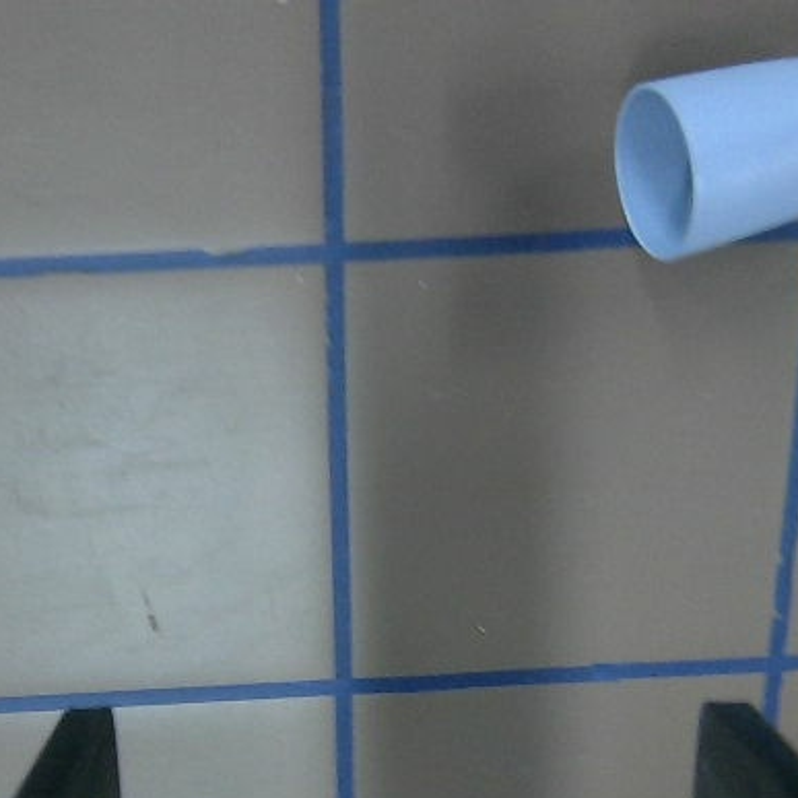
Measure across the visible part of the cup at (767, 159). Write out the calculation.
Physical size ≈ 6.8 cm
Opposite edges: (748, 64), (780, 224)
Size in pixels = √((780 - 748)² + (224 - 64)²) = 163 px
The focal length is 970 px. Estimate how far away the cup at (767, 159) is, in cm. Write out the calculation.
Distance from the camera = focal length × physical size / size in pixels = 970 × 6.8 / 163 = 40.5 cm
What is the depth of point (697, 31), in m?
0.453
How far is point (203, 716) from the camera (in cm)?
53.5
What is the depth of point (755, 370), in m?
0.493
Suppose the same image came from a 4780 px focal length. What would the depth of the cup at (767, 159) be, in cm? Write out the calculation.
Distance from the camera = focal length × physical size / size in pixels = 4780 × 6.8 / 163 = 199.4 cm
